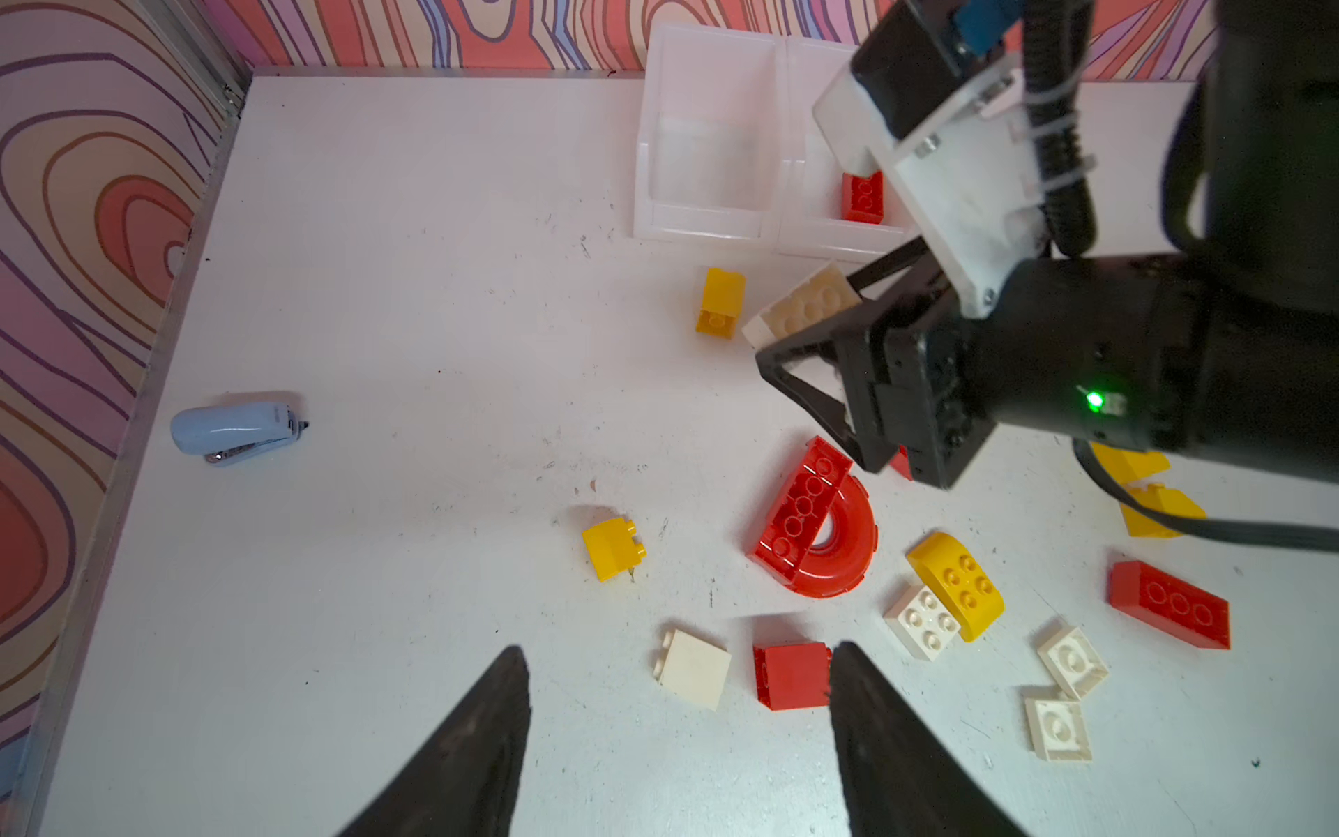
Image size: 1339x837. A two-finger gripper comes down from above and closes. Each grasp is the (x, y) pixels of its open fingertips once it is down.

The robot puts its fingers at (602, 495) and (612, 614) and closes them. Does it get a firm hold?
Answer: Yes

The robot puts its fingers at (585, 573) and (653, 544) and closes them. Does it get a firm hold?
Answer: Yes

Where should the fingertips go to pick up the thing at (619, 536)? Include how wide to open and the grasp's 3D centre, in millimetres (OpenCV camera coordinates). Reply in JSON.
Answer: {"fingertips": [[577, 568], [653, 531]], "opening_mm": 55, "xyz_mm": [-37, 87, 317]}

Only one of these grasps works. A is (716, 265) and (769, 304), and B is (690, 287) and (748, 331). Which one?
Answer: B

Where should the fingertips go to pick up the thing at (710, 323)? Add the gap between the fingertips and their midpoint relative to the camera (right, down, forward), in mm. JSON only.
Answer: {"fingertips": [[688, 304], [749, 315]], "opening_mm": 52, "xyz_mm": [39, -80, 392]}

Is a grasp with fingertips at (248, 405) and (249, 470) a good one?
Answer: Yes

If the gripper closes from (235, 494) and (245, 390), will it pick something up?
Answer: Yes

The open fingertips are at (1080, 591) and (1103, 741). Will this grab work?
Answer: No

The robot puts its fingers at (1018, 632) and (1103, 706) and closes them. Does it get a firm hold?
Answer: Yes

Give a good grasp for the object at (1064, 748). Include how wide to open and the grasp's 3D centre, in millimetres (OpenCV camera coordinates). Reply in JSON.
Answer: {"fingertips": [[1024, 670], [1089, 708]], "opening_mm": 45, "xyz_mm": [258, 174, 313]}

